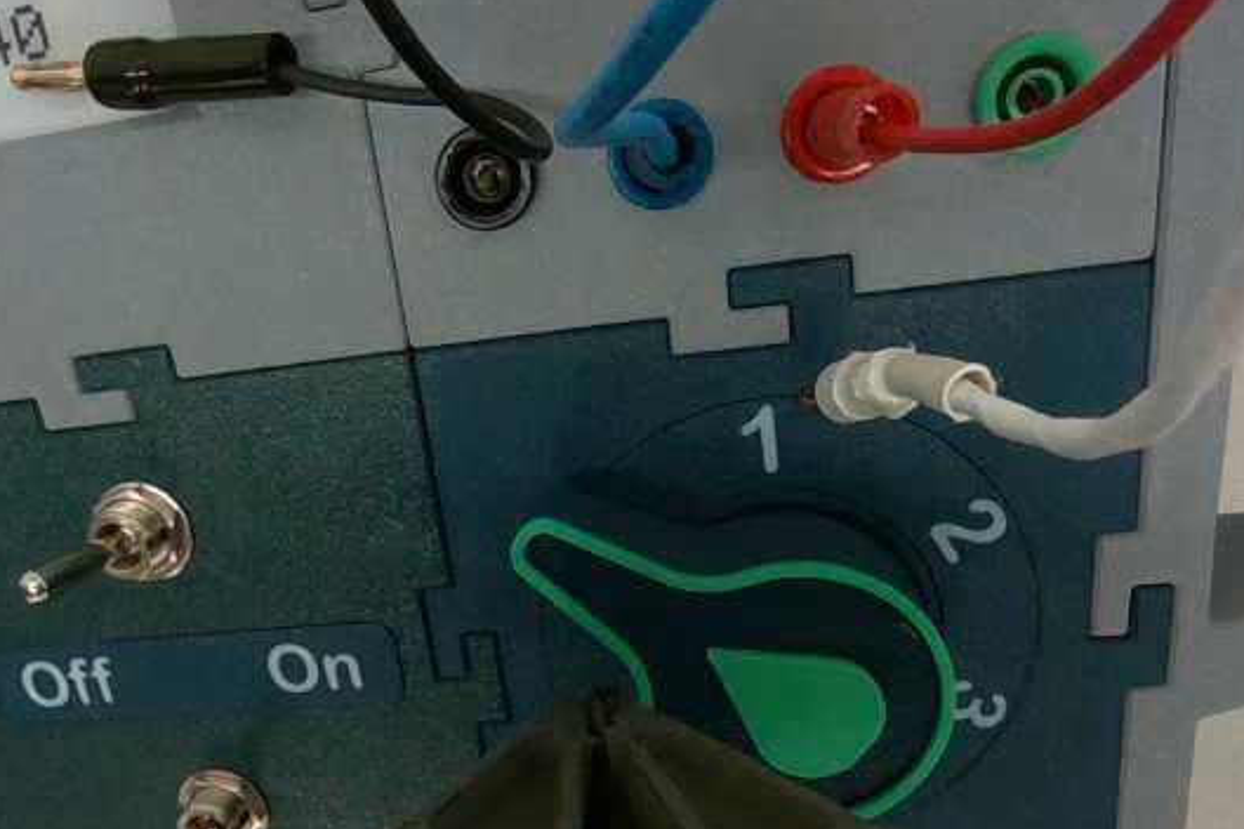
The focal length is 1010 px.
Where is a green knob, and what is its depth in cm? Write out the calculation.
Location: (799, 714)
Opposite edges: (534, 521), (951, 739)
Size in pixels = sqrt((951 - 534)^2 + (739 - 521)^2) = 471 px
True size ≈ 6.3 cm
Depth = focal length * true size / size in pixels = 1010 * 6.3 / 471 = 13.5 cm
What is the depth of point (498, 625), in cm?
16.0
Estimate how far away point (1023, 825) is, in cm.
15.9
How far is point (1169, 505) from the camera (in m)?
0.138
